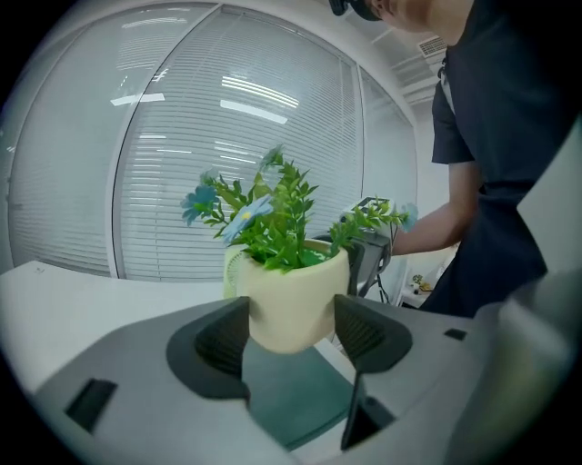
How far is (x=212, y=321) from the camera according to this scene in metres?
0.053

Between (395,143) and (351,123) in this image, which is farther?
(395,143)

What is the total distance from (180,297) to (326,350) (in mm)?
409

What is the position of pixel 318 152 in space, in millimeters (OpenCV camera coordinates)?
(118, -354, 532)

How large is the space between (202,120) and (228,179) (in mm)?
238

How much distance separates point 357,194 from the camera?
65.4 centimetres

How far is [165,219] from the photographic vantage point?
35.8 cm

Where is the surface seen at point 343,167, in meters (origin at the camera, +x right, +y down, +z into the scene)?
(0.250, -0.320, 0.597)

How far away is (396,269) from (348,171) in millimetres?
992

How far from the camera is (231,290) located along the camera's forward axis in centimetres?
31.3

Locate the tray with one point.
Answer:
(296, 400)

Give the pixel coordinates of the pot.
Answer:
(289, 303)

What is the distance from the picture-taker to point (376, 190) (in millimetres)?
714

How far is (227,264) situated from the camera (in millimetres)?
337

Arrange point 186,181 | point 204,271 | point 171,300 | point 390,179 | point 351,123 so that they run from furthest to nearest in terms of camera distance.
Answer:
point 390,179 > point 351,123 > point 204,271 > point 186,181 > point 171,300

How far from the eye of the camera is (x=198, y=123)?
33.3cm

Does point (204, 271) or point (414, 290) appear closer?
point (204, 271)

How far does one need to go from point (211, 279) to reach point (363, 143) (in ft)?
3.199

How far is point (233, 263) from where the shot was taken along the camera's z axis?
347mm
